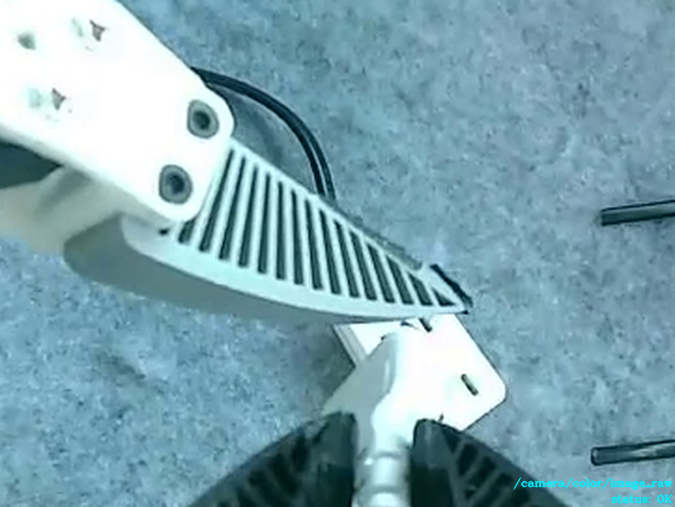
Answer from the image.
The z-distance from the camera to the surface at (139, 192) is 12.9 cm.
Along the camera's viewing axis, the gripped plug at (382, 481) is 12.1 cm out.
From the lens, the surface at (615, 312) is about 25.9 cm away.
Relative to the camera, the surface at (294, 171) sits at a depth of 26.7 cm.
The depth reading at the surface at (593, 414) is 25.1 cm.
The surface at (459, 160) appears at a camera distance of 27.0 cm.
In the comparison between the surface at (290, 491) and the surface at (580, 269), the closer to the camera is the surface at (290, 491).
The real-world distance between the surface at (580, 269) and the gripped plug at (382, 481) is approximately 16.1 cm.
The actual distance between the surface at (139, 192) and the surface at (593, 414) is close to 17.2 cm.
